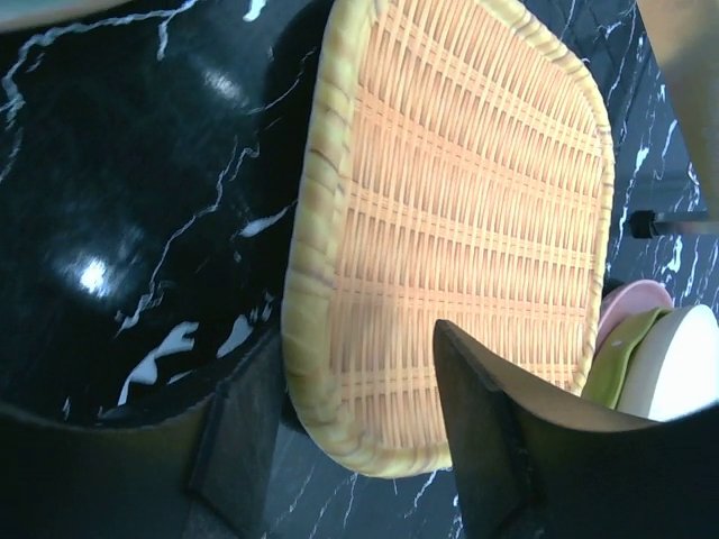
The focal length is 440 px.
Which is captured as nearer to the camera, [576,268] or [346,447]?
[346,447]

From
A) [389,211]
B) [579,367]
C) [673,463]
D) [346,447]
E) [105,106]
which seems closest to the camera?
[673,463]

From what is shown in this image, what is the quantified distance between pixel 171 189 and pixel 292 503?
0.118m

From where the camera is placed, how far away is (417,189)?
0.177 m

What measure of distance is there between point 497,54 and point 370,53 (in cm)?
7.6

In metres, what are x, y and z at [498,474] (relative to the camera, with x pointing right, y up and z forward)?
(0.024, -0.036, 0.079)

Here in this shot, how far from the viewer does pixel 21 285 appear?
4.23 inches

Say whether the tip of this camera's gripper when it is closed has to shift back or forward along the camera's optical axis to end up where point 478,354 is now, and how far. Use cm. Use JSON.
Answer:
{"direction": "back", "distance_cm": 4.0}

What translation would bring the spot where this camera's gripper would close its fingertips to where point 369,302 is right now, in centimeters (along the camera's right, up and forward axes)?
(0.4, 0.9, 1.0)

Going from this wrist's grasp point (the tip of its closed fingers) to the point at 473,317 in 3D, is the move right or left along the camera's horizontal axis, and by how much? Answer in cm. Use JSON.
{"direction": "right", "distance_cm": 5.3}

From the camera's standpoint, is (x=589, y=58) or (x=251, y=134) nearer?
(x=251, y=134)

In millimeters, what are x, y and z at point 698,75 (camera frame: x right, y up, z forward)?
(172, 102, 225)

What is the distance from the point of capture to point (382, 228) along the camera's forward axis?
6.43 inches

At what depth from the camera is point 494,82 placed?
0.196m

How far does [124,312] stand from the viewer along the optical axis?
0.122 meters

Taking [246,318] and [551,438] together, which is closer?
[551,438]

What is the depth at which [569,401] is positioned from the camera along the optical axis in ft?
0.262

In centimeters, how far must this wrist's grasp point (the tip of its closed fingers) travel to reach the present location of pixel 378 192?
5.0

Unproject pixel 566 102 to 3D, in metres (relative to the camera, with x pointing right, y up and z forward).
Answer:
(0.106, 0.089, 0.227)

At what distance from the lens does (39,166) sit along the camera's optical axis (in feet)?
0.355

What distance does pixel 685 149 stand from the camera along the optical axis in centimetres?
40.4

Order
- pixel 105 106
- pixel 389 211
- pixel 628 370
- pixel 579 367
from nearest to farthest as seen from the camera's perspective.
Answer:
pixel 105 106
pixel 389 211
pixel 579 367
pixel 628 370

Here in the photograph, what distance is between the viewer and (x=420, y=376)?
0.178 meters

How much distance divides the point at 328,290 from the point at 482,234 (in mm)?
103

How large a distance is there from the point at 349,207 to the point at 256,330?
0.050 m

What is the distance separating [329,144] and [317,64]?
0.145 feet

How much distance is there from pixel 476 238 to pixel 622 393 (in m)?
0.142
